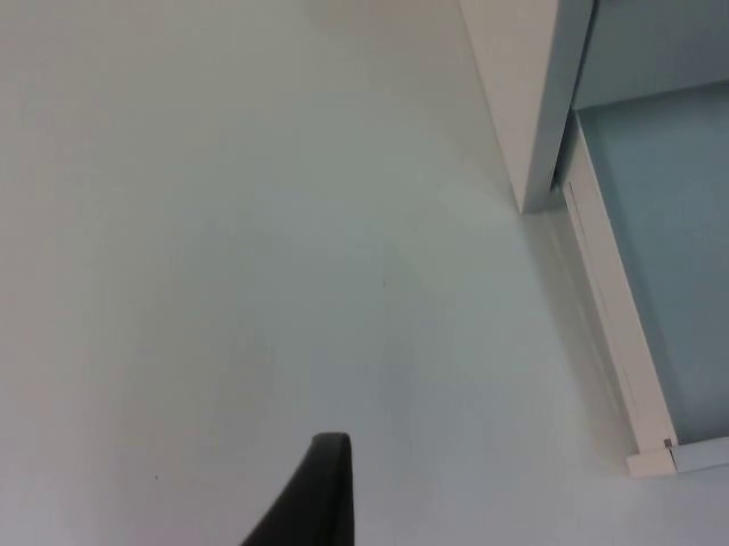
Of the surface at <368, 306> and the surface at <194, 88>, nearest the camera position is the surface at <368, 306>.
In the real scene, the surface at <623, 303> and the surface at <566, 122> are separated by 11.9 centimetres, point to point.
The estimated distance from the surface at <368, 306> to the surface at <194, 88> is 22.5 centimetres.
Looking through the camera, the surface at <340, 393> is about 41.3 centimetres away.
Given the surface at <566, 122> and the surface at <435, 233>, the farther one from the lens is the surface at <435, 233>.
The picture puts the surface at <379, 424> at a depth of 40.2 centimetres.
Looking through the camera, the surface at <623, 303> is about 41.7 centimetres away.
